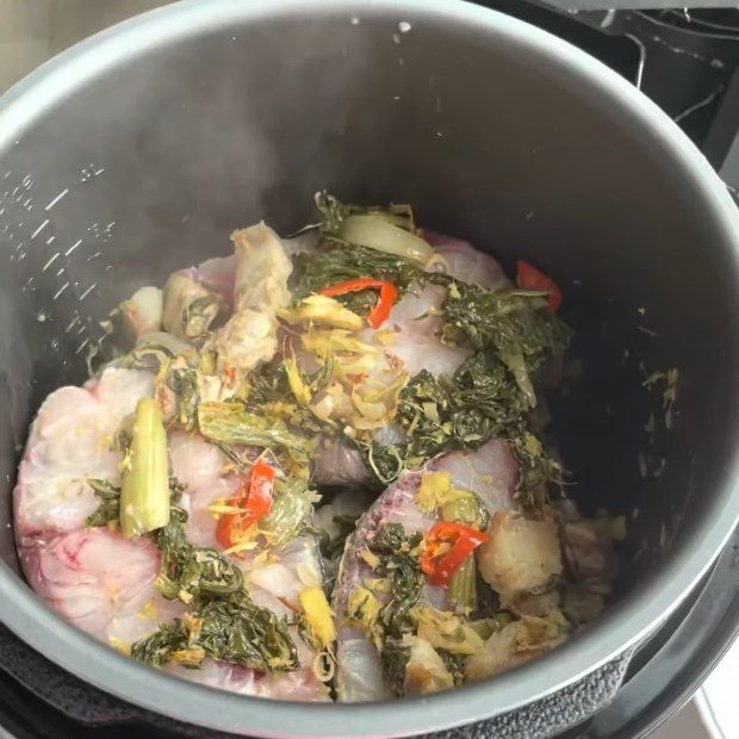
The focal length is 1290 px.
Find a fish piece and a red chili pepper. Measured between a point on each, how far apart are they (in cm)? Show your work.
Fish piece: at (131, 566), depth ~ 36.3 cm
Red chili pepper: at (249, 504), depth ~ 37.7 cm
Gap across the image ~ 3.6 cm
Depth gap = 37.7 - 36.3 = 1.4 cm
Distance = sqrt(gap across the image**2 + depth gap**2) = sqrt(3.6**2 + 1.4**2) = 3.9 cm
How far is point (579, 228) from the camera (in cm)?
40.6
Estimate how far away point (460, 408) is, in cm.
40.3
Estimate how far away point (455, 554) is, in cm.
37.4
